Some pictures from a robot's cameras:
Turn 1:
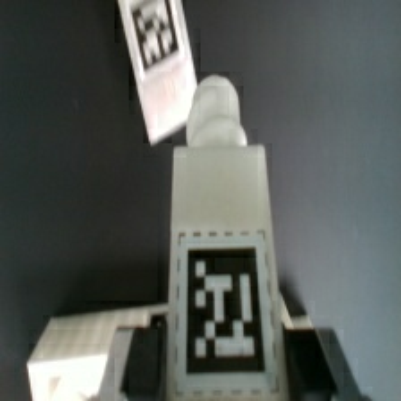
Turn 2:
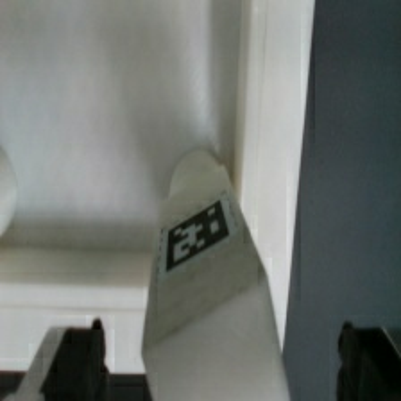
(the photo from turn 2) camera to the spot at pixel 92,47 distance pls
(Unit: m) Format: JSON {"answer_m": 0.142}
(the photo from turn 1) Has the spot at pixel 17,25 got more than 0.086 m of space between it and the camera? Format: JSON {"answer": true}
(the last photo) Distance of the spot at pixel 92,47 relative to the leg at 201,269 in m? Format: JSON {"answer_m": 0.101}
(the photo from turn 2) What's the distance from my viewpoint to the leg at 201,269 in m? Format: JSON {"answer_m": 0.077}
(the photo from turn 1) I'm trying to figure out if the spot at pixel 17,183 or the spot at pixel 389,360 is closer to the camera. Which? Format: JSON {"answer": "spot at pixel 17,183"}
